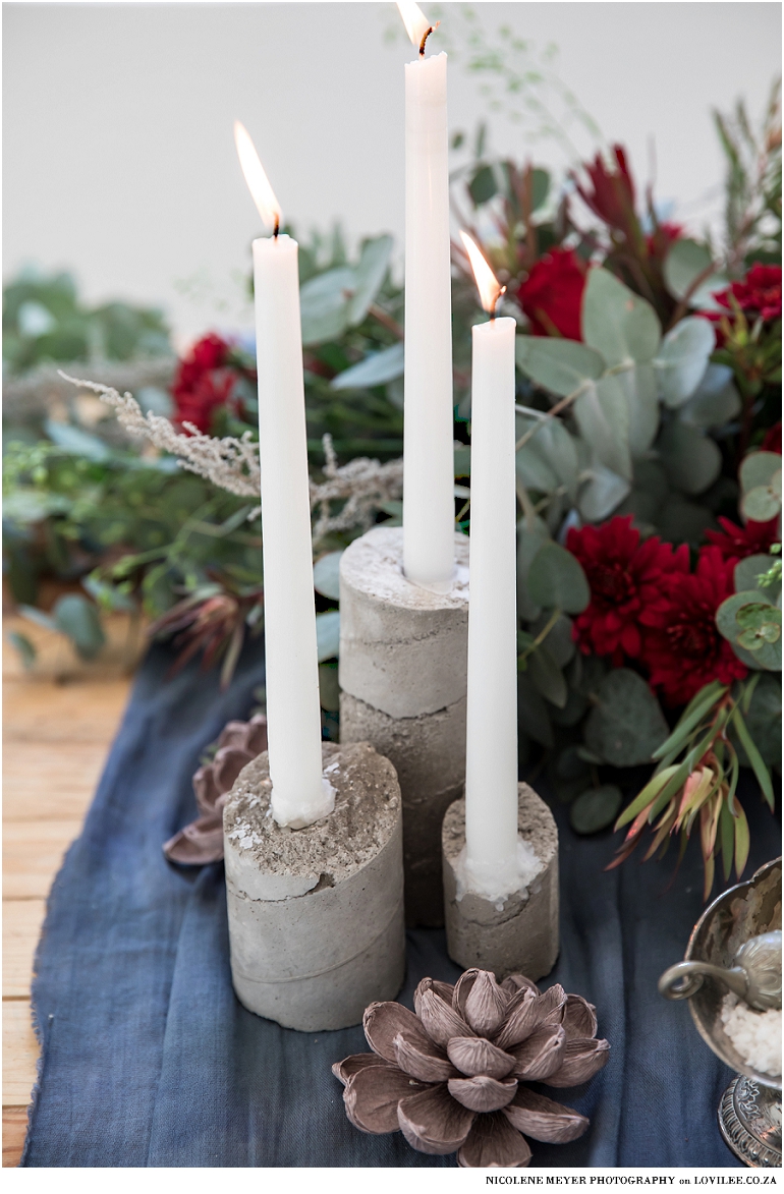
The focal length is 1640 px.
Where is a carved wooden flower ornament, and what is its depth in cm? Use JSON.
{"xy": [473, 1068], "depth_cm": 58.4}
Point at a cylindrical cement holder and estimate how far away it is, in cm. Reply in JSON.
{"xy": [407, 695], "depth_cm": 66.5}
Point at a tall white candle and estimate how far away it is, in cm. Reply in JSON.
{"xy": [287, 522], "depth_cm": 59.4}
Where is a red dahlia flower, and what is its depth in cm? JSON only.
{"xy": [691, 630], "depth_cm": 71.0}
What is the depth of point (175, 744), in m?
0.839
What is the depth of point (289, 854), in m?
0.625
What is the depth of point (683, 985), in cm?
56.9
